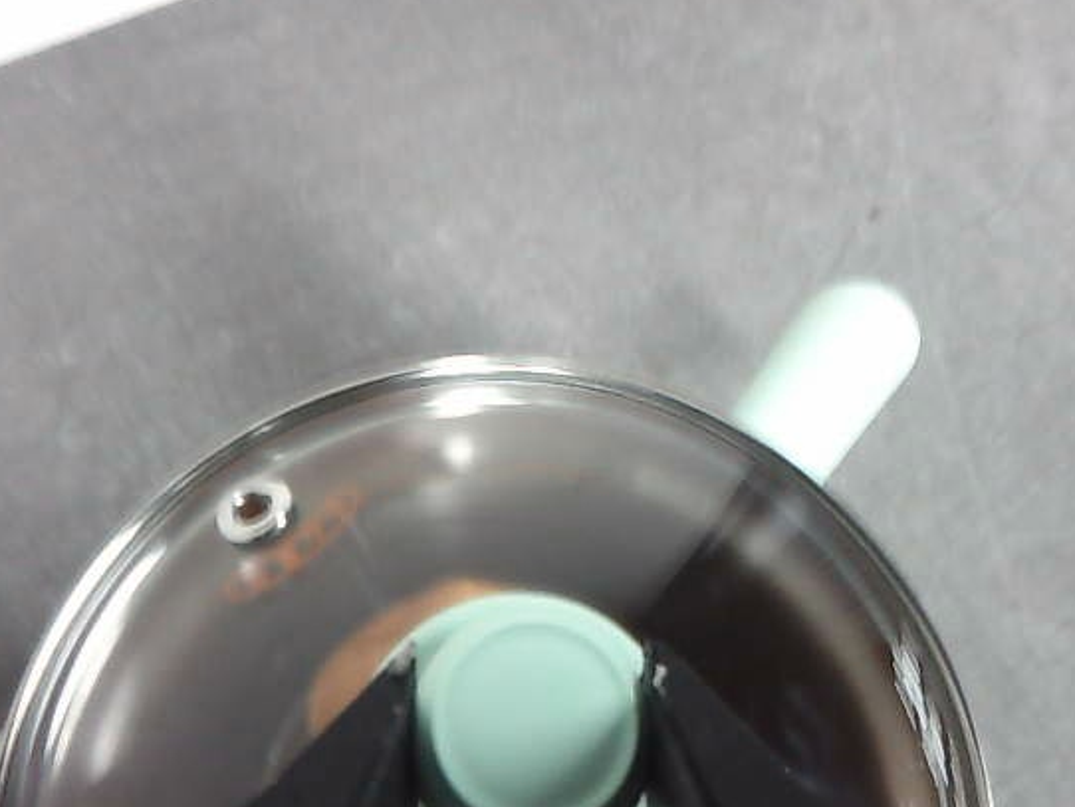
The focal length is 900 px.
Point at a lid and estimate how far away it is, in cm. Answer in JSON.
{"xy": [407, 494], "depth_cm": 18.5}
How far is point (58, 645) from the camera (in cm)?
15.9
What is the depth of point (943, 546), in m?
0.333
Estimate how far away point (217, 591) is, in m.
0.173
